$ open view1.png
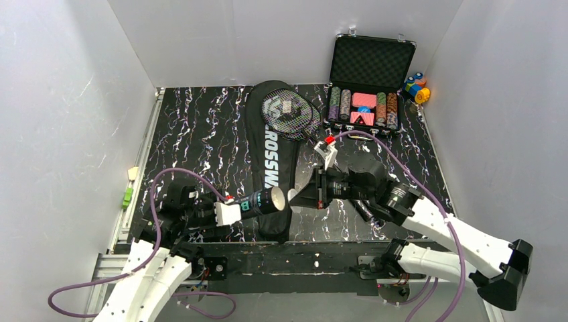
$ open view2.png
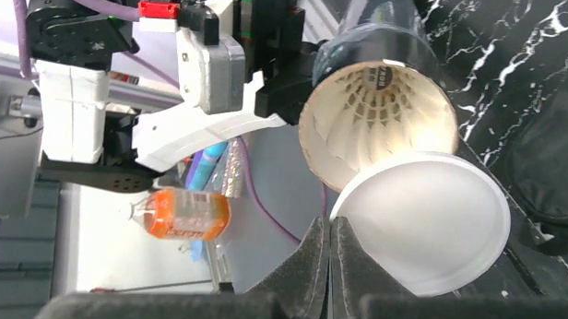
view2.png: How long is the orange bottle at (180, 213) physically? around 0.183 metres
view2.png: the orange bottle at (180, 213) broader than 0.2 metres no
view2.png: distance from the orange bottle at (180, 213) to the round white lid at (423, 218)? around 0.701 metres
